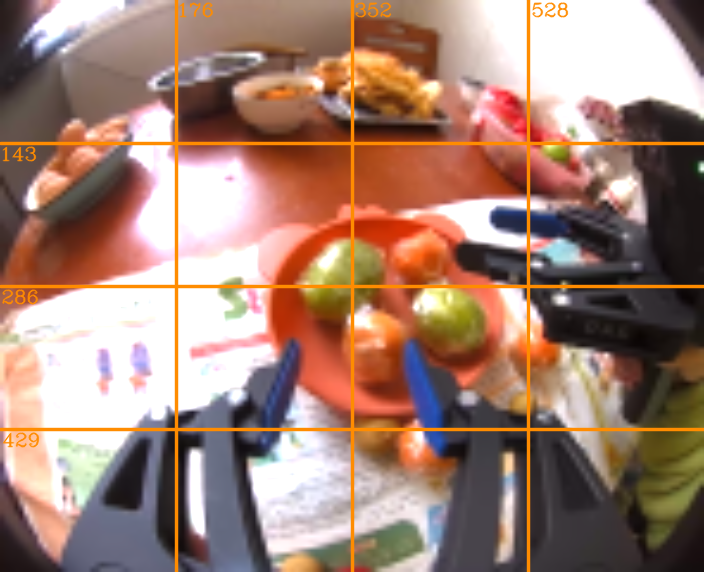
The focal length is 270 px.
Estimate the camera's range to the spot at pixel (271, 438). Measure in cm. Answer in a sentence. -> The camera sees the spot at pixel (271, 438) at a depth of 6.8 cm.
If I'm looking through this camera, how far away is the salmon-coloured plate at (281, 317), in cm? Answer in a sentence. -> The distance between the camera and the salmon-coloured plate at (281, 317) comes out to 14.9 cm.
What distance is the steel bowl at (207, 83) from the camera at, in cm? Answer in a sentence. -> The distance between the lens and the steel bowl at (207, 83) is 24.4 cm.
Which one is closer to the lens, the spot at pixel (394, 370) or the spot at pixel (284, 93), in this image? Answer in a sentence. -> Depth-wise, of the spot at pixel (394, 370) and the spot at pixel (284, 93), the nearer is the spot at pixel (394, 370).
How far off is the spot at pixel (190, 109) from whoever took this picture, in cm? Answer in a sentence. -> Along the camera's viewing axis, the spot at pixel (190, 109) is 27.7 cm out.
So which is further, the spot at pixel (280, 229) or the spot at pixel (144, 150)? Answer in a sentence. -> Of the two, the spot at pixel (280, 229) and the spot at pixel (144, 150), the farther is the spot at pixel (144, 150).
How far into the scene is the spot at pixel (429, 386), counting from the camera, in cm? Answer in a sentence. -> The depth of the spot at pixel (429, 386) is 8.3 cm.
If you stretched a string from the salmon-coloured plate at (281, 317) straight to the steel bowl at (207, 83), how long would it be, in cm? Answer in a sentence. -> Going straight from the salmon-coloured plate at (281, 317) to the steel bowl at (207, 83) covers 32.7 cm.
